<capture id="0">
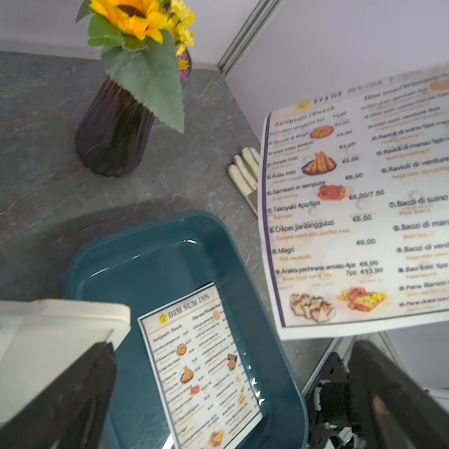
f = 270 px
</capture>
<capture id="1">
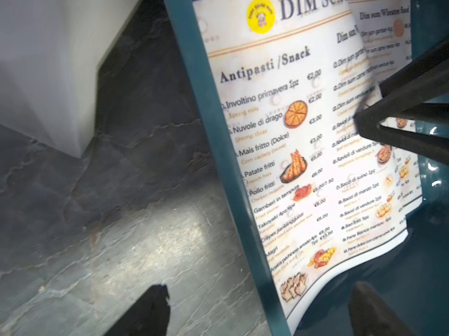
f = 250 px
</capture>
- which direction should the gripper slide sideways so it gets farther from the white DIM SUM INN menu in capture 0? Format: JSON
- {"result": "left"}
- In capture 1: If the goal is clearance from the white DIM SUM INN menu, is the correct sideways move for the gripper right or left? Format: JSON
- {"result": "left"}
